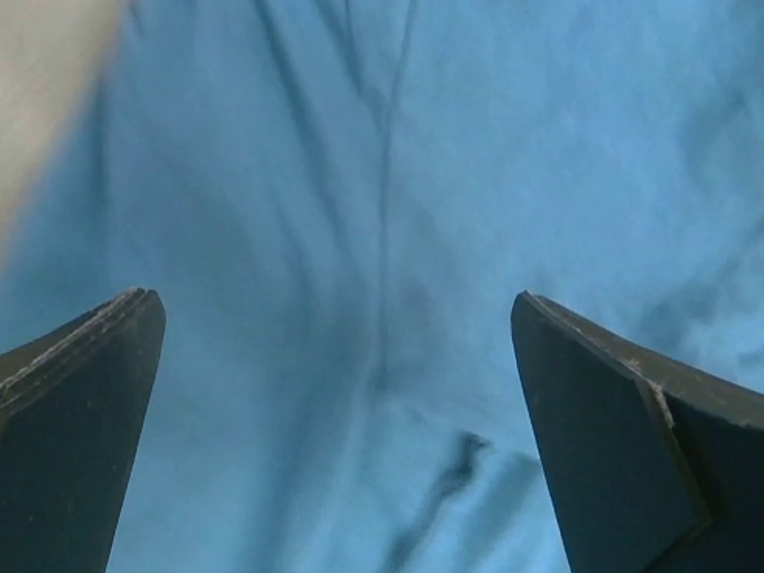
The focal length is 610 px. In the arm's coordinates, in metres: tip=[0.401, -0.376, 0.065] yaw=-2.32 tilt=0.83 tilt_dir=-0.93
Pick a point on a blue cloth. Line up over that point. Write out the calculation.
Blue cloth: at (413, 86)
Spot straight below the gripper: (310, 275)
Error right in the picture ≈ 0.033 m
Error up in the picture ≈ 0.059 m
Picture right, in the arm's axes = (cos(yaw), sin(yaw)) = (cos(-2.32), sin(-2.32)) = (-0.681, -0.732)
Picture up, in the arm's axes = (-sin(yaw), cos(yaw)) = (0.732, -0.681)
Move = error right · picture right + error up · picture up = 0.033 · (-0.681, -0.732) + 0.059 · (0.732, -0.681) = (0.021, -0.064) m
Target = tip + move = (0.401, -0.376) + (0.021, -0.064) = (0.422, -0.440) m
Length of the move = √(0.021² + (-0.064)²) = 0.067 m
Lined up before the move (within 0.02 m)? 0.067 ≥ 0.02, so no
